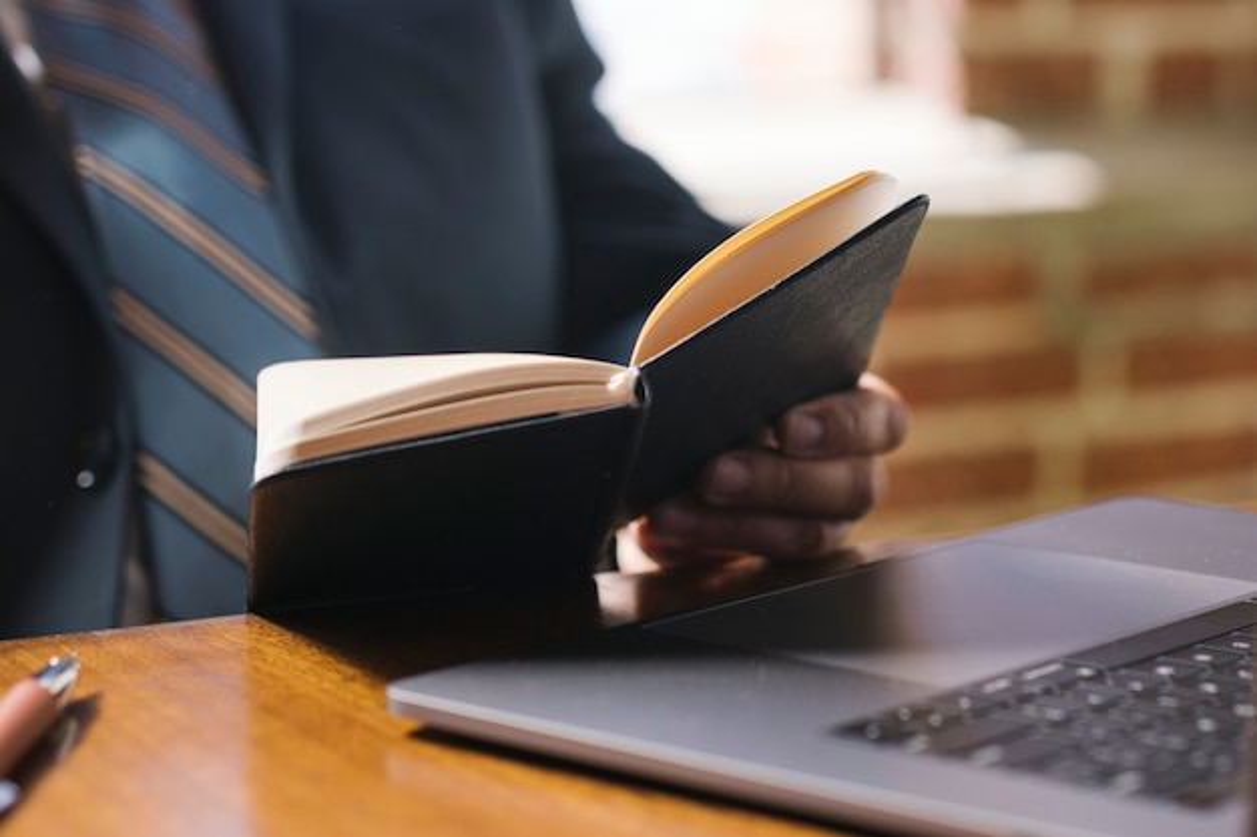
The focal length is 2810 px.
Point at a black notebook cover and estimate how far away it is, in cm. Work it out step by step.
Location: (569, 456)
Edges: (249, 601), (918, 227)
Apparent size = sqrt((918 - 249)**2 + (601 - 227)**2) = 766 px
True size ~ 17.7 cm
Depth = focal length * true size / apparent size = 2810 * 17.7 / 766 = 64.9 cm
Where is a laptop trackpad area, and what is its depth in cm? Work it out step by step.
Location: (956, 615)
Edges: (655, 627), (1251, 591)
Apparent size = sqrt((1251 - 655)**2 + (627 - 591)**2) = 597 px
True size ~ 13.2 cm
Depth = focal length * true size / apparent size = 2810 * 13.2 / 597 = 62.1 cm
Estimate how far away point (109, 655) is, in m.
0.628
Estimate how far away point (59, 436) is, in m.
0.847
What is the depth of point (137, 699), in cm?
59.5
